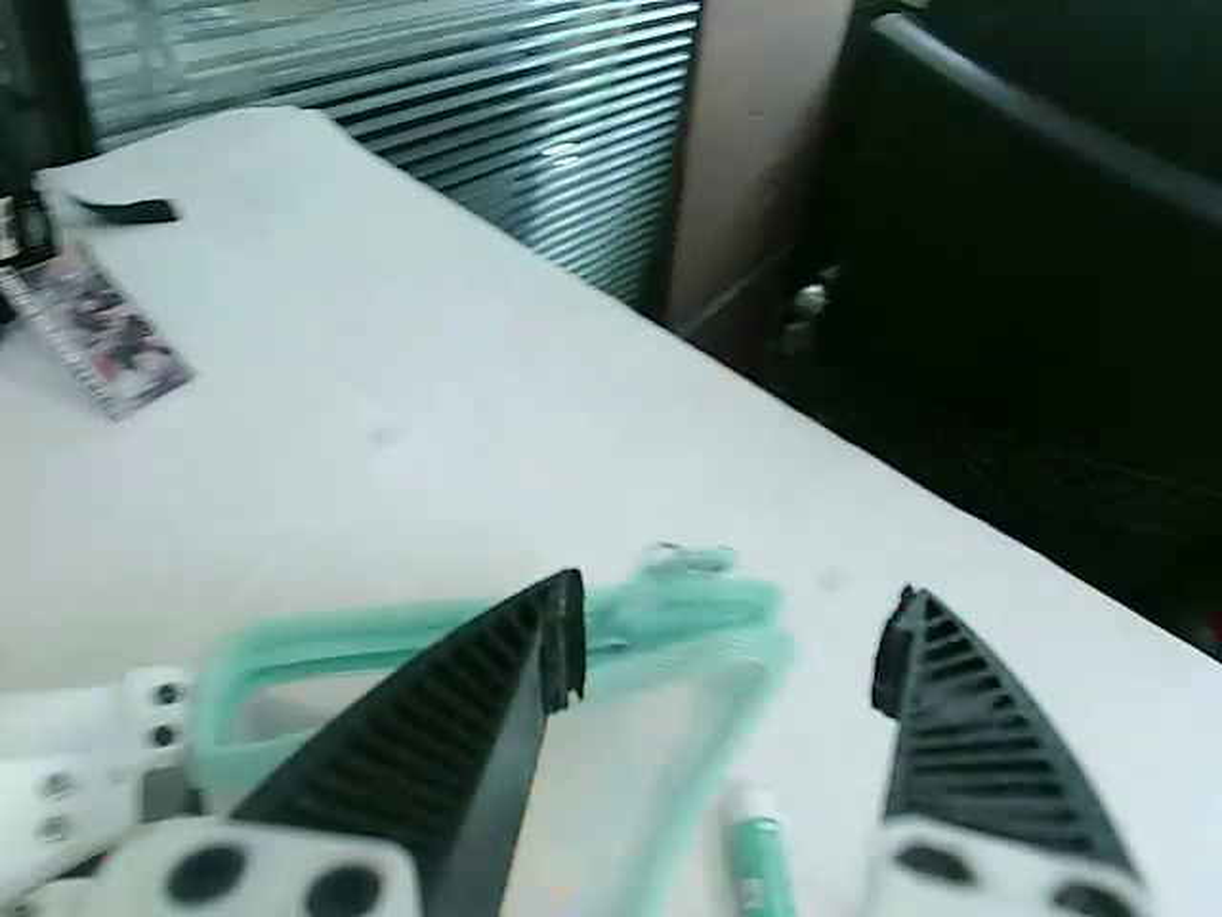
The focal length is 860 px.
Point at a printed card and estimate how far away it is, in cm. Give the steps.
Position in the image: (105, 335)
Edge pixels: (37, 263), (156, 398)
Size in pixels = sqrt((156 - 37)^2 + (398 - 263)^2) = 180 px
Actual size: about 9.7 cm
Distance = focal length * actual size / size in pixels = 860 * 9.7 / 180 = 46.3 cm
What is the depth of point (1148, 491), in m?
0.650
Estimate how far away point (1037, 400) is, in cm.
64.9
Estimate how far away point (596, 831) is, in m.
0.343
